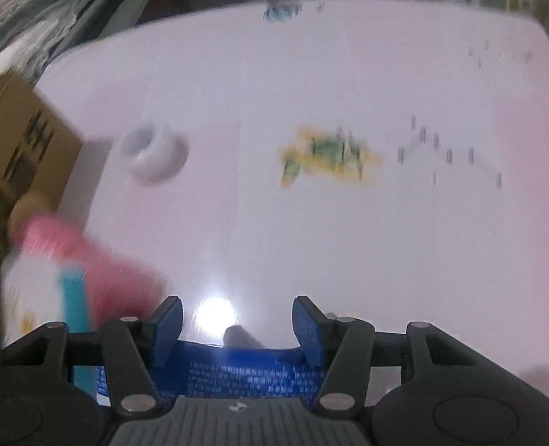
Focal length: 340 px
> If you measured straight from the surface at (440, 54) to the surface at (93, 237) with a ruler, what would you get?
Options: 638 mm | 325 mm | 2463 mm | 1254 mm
325 mm
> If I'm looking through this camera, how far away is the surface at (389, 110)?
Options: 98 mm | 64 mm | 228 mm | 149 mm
228 mm
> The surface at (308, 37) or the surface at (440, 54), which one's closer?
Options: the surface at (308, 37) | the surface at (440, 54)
the surface at (440, 54)
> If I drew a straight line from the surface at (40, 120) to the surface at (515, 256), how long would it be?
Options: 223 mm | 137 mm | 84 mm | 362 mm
362 mm
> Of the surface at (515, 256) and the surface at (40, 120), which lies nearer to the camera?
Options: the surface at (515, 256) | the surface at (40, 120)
the surface at (515, 256)
